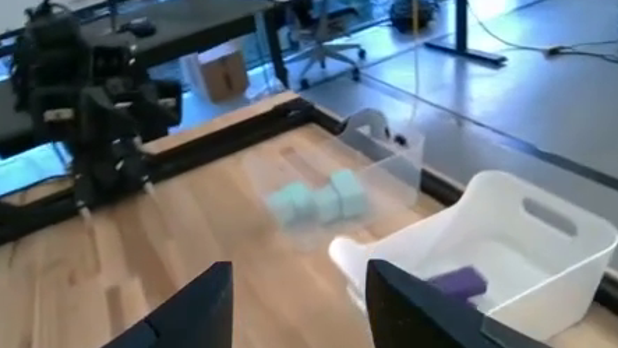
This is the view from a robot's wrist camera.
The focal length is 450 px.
> Distance of the point at [578, 215] from the lens?
A. 0.39 m
B. 0.20 m
C. 0.77 m
A. 0.39 m
> How far does the point at [367, 87] lie from the point of view of this shot?
A. 3.20 m
B. 12.23 m
C. 6.26 m
A. 3.20 m
> is the point at [470, 317] more distant from the lens than the point at [451, 99]
A. No
B. Yes
A. No
> Check: the point at [214, 253] nearer than 0.3 m to camera?
A. Yes
B. No
B. No
> the depth at the point at [359, 49]?
A. 3.69 m
B. 1.74 m
C. 0.82 m
D. 0.38 m
A. 3.69 m
> So how far away from us is the point at [190, 39] in this picture?
A. 1.06 m
B. 1.57 m
C. 0.71 m
D. 0.48 m
A. 1.06 m
